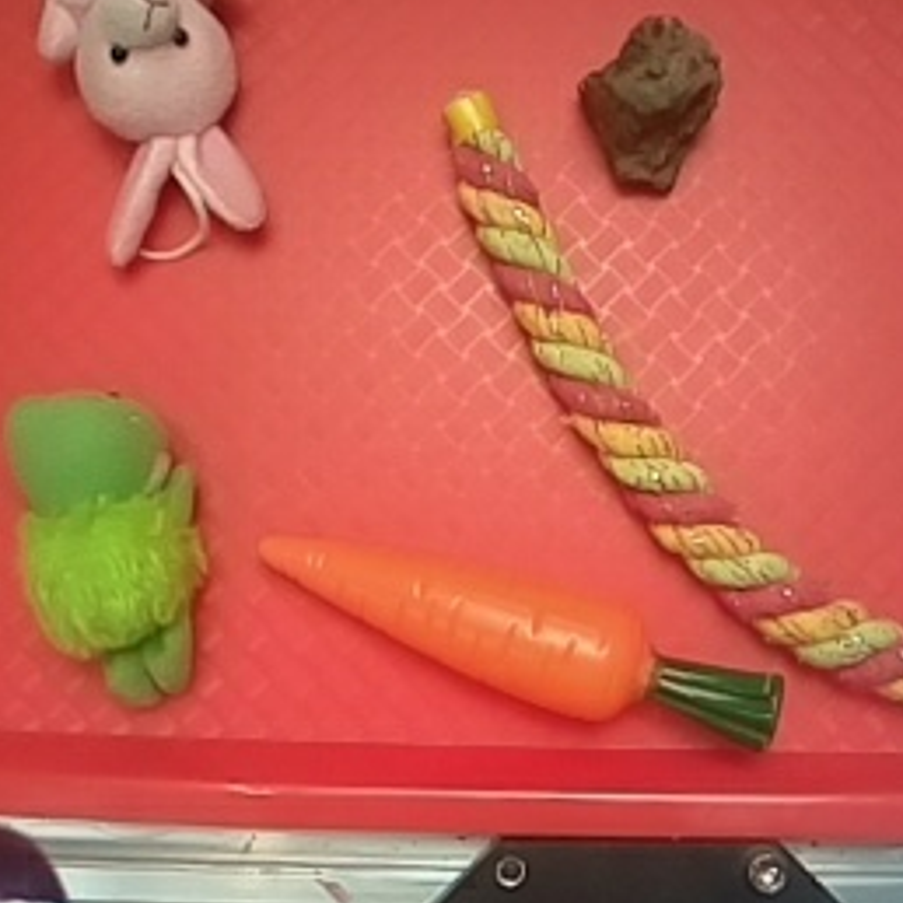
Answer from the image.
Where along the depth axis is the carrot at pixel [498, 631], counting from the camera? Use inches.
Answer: around 11.2 in
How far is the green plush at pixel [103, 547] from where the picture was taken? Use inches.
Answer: around 11.2 in
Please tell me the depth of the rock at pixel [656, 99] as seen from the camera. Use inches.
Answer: around 11.3 in
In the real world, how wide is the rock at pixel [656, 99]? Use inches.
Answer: around 1.3 in
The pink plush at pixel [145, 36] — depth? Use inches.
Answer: around 11.2 in
